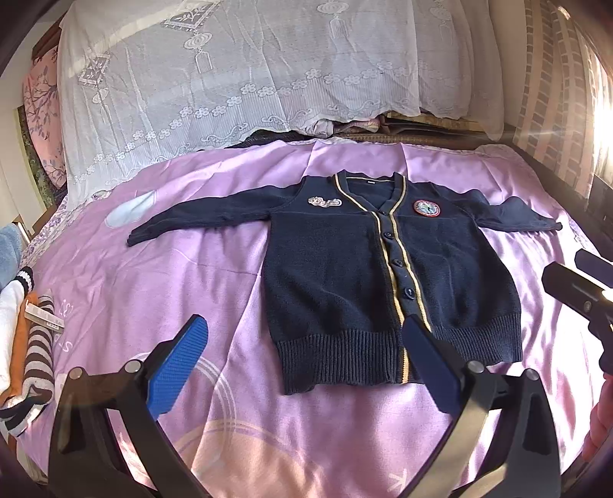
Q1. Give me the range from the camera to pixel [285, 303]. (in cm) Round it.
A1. It's roughly 24 centimeters from the lens.

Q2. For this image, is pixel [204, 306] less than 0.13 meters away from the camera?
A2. No

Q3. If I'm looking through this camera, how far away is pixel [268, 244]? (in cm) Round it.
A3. I'd estimate 32 centimeters.

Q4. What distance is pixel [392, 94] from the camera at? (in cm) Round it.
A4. The depth is 57 centimeters.

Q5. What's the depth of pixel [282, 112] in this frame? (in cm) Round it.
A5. The depth is 67 centimeters.

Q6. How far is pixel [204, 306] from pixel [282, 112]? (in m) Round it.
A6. About 0.67 meters.

